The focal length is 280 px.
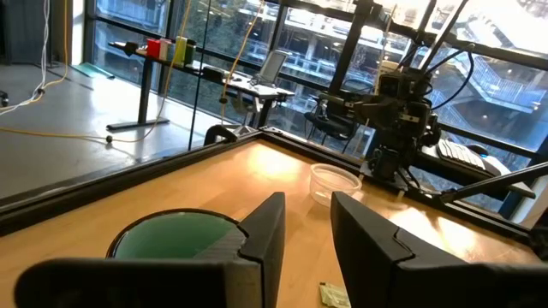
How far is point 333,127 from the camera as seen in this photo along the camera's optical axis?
2.668 m

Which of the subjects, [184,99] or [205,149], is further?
[184,99]

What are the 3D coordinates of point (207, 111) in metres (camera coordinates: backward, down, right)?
(-3.316, -0.545, -0.824)

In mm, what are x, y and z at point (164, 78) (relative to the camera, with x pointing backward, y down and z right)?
(-3391, -970, -1373)

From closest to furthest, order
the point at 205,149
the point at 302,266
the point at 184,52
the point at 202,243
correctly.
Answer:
the point at 202,243
the point at 302,266
the point at 205,149
the point at 184,52

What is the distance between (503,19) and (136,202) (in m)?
3.337

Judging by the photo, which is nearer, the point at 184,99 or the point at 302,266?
the point at 302,266

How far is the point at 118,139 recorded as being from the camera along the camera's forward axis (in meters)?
2.354

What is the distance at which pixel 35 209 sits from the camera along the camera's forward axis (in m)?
0.294

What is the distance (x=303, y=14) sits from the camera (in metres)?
3.067

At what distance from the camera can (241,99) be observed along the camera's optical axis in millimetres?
2681

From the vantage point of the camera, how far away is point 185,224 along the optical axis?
227 millimetres

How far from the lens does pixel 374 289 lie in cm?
6.7

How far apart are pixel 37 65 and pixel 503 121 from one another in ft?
18.607

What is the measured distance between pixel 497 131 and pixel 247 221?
347.4 cm

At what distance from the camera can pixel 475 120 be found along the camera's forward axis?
9.148ft

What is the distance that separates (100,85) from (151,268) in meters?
4.470

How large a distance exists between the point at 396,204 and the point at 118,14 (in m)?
4.414

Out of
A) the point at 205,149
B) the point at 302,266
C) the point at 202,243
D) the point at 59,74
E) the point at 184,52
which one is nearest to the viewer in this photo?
the point at 202,243

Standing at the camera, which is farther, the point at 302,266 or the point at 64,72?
the point at 64,72

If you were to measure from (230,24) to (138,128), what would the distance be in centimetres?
159.6

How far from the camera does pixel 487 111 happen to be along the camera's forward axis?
2.741m

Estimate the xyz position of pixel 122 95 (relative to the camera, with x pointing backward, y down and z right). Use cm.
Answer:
(-353.7, -79.4, -198.5)
